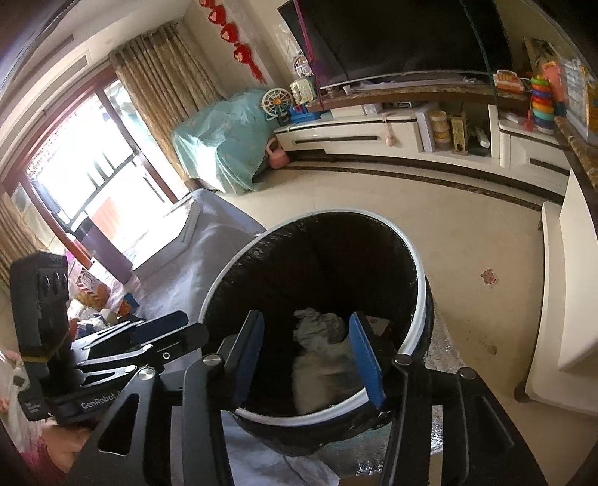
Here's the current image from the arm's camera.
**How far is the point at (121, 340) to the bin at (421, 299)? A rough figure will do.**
around 23 cm

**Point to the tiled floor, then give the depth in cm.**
(467, 231), 66 cm

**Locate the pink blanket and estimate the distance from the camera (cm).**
I don't see a pink blanket.

